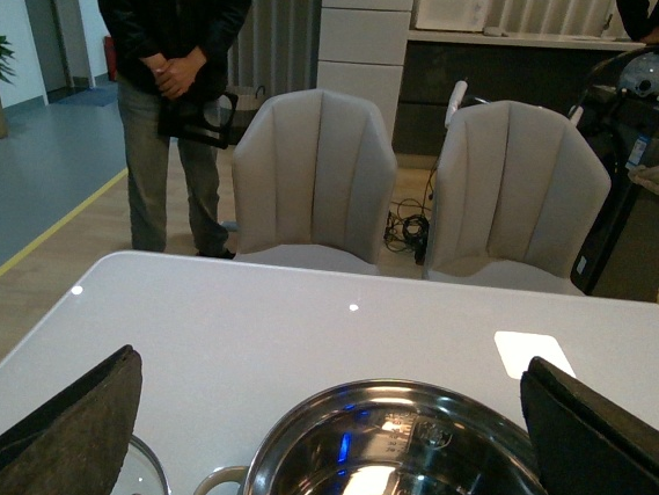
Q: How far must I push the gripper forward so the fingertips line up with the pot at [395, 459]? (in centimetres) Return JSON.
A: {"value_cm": 18.1}
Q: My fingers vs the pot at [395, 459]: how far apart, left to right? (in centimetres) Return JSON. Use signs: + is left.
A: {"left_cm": -8.3}
